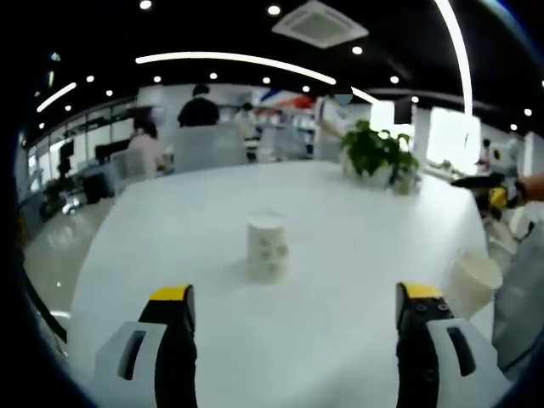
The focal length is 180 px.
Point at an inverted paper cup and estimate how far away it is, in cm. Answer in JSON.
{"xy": [267, 247], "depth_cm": 22.6}
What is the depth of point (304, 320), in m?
0.18
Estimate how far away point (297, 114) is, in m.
5.20
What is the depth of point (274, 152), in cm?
265.8
